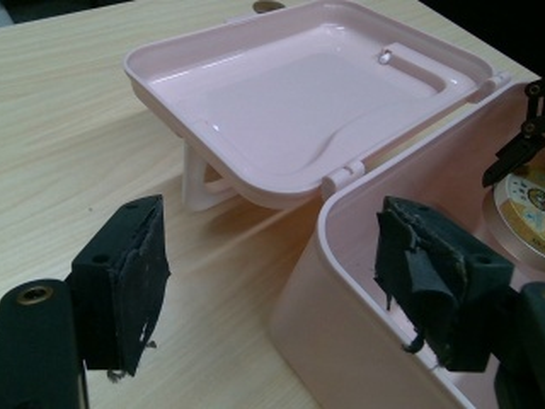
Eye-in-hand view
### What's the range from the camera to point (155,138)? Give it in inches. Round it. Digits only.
13

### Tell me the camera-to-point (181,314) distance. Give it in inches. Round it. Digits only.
10

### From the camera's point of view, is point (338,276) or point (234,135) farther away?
point (234,135)

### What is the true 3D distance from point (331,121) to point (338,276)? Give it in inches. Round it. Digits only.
5

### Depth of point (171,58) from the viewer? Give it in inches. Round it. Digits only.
10

